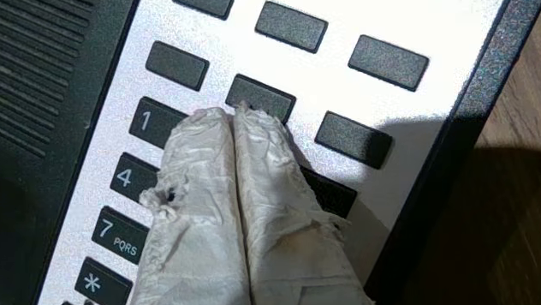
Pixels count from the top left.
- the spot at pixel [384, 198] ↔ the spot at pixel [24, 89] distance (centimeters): 9.6
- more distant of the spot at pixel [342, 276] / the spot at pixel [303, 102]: spot at pixel [303, 102]
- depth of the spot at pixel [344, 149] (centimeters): 12.1
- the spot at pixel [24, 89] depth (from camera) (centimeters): 14.1
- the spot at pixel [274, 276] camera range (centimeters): 8.2
